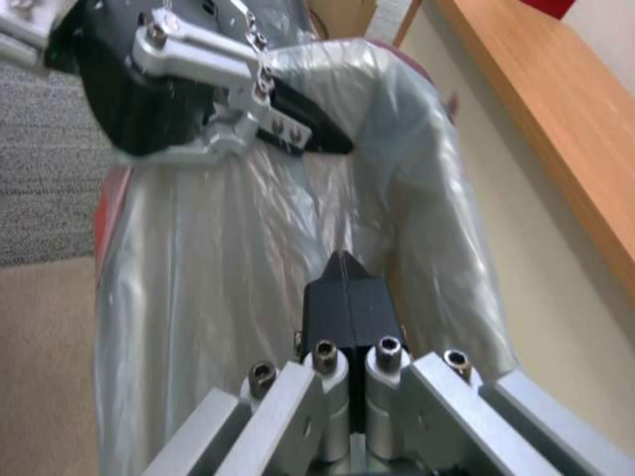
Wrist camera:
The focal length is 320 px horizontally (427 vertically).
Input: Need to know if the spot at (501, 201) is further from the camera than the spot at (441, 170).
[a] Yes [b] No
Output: a
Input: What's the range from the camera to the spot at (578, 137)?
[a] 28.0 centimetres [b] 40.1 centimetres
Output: a
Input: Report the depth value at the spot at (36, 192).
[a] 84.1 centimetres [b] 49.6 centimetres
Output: b
